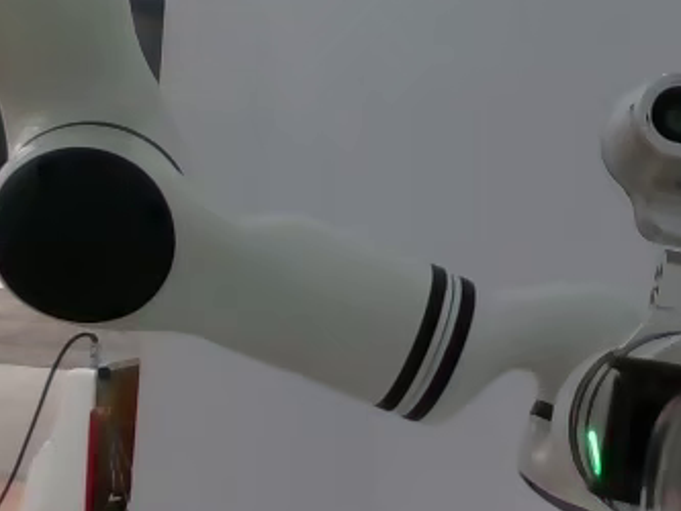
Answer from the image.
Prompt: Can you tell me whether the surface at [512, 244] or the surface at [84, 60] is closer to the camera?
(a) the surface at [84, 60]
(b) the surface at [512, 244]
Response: (a) the surface at [84, 60]

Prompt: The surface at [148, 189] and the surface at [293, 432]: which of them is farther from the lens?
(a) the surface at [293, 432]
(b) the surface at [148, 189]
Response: (a) the surface at [293, 432]

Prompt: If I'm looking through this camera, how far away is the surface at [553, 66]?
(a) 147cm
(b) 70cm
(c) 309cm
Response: (b) 70cm

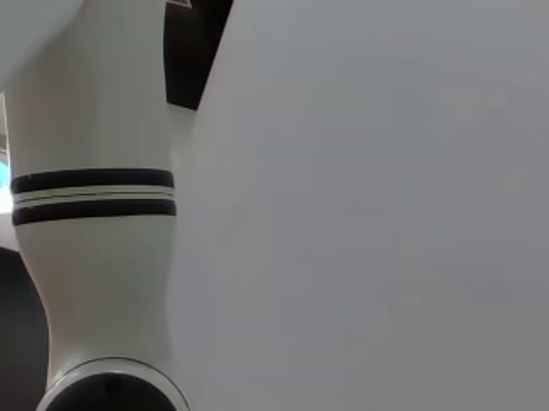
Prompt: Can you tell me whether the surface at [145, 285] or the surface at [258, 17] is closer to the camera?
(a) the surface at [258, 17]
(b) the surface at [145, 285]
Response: (b) the surface at [145, 285]

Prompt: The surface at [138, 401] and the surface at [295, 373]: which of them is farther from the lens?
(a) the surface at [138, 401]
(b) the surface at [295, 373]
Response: (b) the surface at [295, 373]

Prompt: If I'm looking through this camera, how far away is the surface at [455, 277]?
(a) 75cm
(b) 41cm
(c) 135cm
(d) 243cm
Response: (a) 75cm

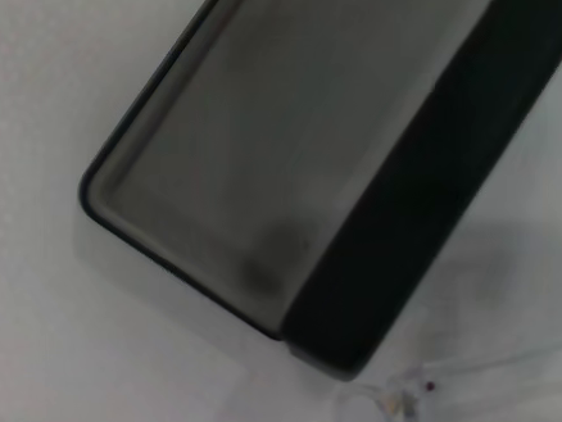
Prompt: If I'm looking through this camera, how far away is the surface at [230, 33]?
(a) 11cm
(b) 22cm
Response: (b) 22cm

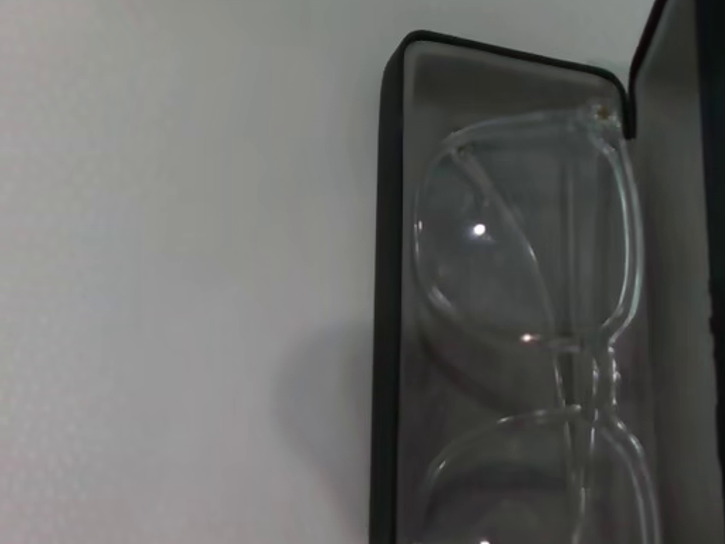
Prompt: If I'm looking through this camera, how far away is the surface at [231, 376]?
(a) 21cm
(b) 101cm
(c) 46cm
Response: (a) 21cm

